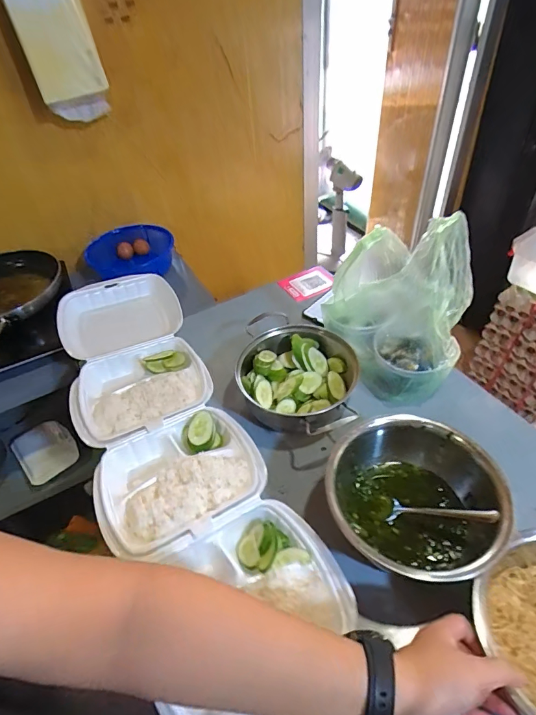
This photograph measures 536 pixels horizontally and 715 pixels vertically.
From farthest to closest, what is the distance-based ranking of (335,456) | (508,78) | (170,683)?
(508,78)
(335,456)
(170,683)

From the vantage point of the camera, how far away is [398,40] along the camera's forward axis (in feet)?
6.640

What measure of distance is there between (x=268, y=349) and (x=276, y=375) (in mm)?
61

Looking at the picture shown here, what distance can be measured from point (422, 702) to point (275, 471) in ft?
1.154

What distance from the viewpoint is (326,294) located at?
90.4cm

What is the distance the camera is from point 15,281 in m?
1.004

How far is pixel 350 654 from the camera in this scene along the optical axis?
32.4 centimetres

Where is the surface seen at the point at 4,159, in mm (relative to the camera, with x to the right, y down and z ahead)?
(-567, -427, 881)

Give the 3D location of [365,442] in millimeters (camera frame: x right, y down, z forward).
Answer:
(136, 120, 572)

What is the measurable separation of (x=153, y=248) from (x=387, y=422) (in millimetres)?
875

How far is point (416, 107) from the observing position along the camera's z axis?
2037mm

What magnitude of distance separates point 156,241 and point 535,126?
136.5 centimetres

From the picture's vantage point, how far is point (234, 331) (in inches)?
34.22

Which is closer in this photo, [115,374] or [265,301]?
[115,374]

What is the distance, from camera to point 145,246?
1.153 meters

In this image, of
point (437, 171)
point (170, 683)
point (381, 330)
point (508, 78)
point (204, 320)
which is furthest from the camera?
point (437, 171)

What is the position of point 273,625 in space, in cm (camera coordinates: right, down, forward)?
(0.4, 21.1, 32.1)

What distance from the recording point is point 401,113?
2.270 metres

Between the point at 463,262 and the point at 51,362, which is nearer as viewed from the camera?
the point at 463,262

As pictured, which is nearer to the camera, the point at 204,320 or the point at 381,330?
the point at 381,330

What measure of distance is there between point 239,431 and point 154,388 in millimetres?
172

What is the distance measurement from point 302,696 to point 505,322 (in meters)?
1.539

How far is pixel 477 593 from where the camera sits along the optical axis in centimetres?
41.9
